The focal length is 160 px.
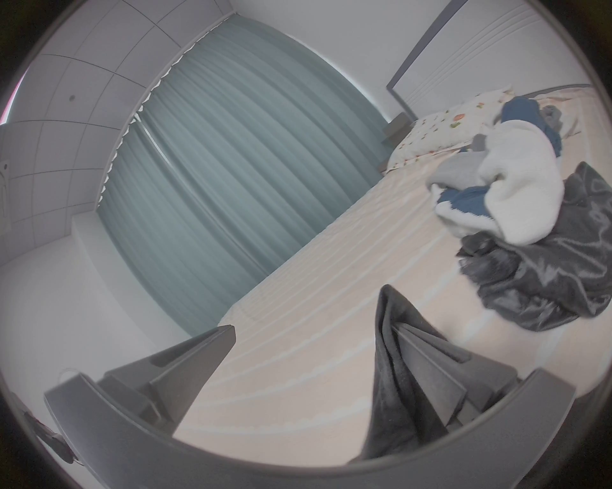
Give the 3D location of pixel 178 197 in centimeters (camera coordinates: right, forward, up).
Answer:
(-123.1, 132.4, 45.6)

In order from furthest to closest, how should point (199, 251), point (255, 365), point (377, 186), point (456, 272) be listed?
1. point (199, 251)
2. point (377, 186)
3. point (255, 365)
4. point (456, 272)

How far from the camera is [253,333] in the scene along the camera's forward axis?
1.651 feet

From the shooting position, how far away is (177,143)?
3.861 feet

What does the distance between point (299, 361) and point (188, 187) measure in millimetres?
1683

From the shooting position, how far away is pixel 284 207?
4.406ft

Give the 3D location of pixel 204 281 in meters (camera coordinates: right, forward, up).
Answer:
(-1.079, 1.568, -0.389)

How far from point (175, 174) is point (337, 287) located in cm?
177.2

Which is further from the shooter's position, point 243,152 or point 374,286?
point 243,152

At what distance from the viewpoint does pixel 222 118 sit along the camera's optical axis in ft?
3.750

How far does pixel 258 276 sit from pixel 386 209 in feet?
4.267

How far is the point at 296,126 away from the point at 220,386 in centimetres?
159.9

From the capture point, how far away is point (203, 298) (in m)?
1.630

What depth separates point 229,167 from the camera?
126.1 cm

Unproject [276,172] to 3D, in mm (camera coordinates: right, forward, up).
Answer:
(-235, 1270, 587)

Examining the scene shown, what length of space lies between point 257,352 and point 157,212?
5.969 ft

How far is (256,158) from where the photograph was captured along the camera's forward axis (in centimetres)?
124.1

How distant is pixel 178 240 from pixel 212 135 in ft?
3.532

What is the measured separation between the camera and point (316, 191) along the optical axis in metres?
1.304

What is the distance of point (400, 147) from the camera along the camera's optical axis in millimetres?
762

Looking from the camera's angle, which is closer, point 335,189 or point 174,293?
point 335,189

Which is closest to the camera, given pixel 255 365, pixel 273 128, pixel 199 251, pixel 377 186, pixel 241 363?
pixel 255 365
